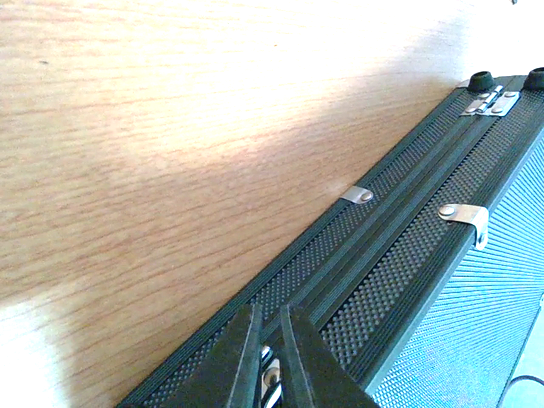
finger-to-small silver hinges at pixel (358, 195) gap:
9 centimeters.
